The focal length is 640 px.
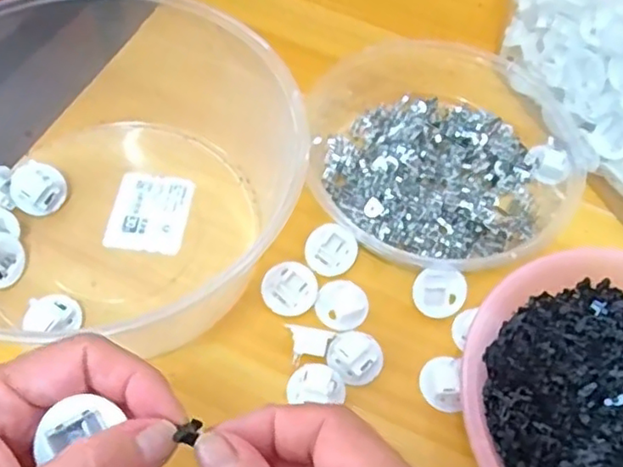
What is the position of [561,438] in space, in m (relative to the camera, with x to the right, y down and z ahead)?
(0.134, 0.110, 0.341)

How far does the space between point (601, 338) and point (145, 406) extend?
0.28 metres

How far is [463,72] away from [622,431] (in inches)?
11.64

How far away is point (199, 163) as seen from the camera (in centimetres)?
44.2

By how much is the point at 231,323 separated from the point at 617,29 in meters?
0.29

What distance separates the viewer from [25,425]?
20.6cm

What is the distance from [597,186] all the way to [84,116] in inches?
14.68

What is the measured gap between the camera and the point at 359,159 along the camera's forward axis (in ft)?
1.46

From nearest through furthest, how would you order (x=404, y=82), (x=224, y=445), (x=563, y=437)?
(x=224, y=445)
(x=563, y=437)
(x=404, y=82)

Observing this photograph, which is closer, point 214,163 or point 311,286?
point 311,286

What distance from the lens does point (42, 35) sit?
2.534ft

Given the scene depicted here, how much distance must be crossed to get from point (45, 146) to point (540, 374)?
347mm

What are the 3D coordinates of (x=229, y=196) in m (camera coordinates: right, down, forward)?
(-0.055, -0.025, 0.430)

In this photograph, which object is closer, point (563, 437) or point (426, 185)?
point (563, 437)

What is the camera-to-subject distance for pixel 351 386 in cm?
37.5

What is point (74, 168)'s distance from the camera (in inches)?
16.72

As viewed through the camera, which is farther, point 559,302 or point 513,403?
point 559,302

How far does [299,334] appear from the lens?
36.7 centimetres

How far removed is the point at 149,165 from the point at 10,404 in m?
0.26

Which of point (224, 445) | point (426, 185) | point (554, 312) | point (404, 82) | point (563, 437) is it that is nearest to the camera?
point (224, 445)

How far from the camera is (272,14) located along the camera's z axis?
585mm

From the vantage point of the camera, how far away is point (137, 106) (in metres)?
0.48

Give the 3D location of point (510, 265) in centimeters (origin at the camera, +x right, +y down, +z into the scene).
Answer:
(11.9, 1.9, 38.0)
